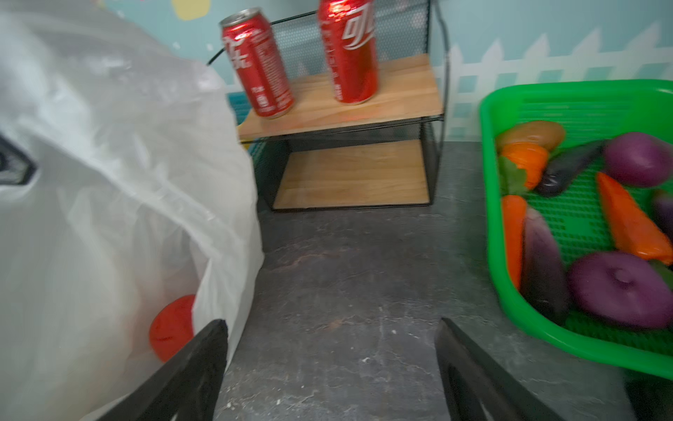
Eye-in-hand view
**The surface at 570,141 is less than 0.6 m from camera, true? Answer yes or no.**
Yes.

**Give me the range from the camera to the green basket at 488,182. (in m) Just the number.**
0.290

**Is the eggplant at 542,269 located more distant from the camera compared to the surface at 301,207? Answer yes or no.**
No.

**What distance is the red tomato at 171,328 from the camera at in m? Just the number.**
0.298

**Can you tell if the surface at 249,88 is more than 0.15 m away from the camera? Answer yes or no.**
Yes.

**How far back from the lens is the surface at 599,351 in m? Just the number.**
0.176

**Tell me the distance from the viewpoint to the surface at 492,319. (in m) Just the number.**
0.284

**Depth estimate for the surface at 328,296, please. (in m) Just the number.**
0.345

